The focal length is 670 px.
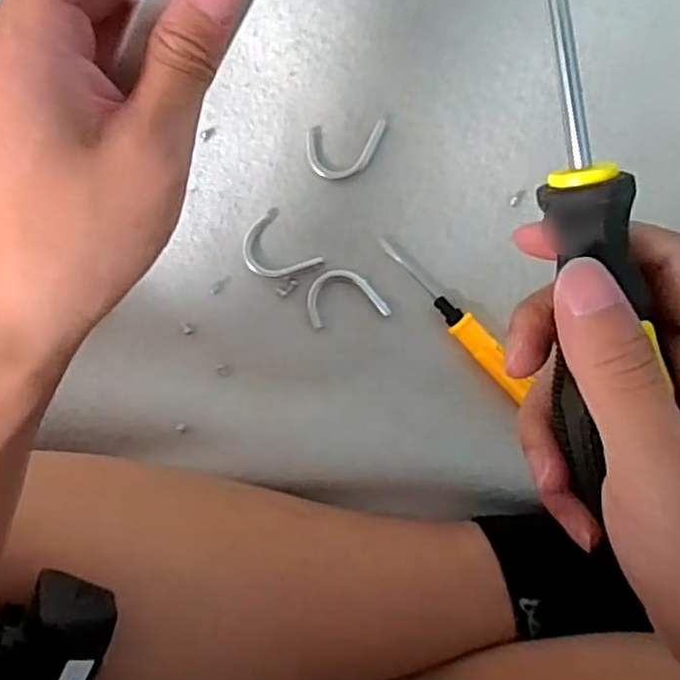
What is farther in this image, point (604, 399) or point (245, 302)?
point (245, 302)

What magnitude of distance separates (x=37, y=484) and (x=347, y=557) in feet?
0.478

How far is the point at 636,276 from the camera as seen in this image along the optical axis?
0.191m

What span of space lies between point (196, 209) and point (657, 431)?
276 millimetres

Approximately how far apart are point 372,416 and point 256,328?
0.261 feet

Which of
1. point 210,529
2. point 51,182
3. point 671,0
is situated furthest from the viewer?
point 671,0

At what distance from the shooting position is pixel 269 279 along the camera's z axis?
375 millimetres

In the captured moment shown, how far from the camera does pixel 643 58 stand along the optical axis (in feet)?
1.202

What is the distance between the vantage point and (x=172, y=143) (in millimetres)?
173

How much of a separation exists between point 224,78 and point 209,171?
0.181ft

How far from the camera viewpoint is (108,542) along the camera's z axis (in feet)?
0.939

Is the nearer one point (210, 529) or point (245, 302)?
point (210, 529)

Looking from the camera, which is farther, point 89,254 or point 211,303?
point 211,303

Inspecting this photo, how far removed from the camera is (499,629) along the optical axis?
34.4 cm

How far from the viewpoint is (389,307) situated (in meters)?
0.373

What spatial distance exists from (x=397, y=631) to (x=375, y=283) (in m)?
0.170

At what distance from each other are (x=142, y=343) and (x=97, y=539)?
0.397 feet

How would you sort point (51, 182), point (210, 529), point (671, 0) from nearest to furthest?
point (51, 182)
point (210, 529)
point (671, 0)

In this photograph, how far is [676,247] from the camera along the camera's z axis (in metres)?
0.195

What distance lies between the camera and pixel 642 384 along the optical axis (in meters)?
0.171

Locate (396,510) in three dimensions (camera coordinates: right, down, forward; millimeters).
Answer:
(25, 84, 361)

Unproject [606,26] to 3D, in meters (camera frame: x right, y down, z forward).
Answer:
(0.141, -0.172, 0.364)

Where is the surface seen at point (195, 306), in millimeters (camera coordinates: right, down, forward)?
(-86, -21, 374)
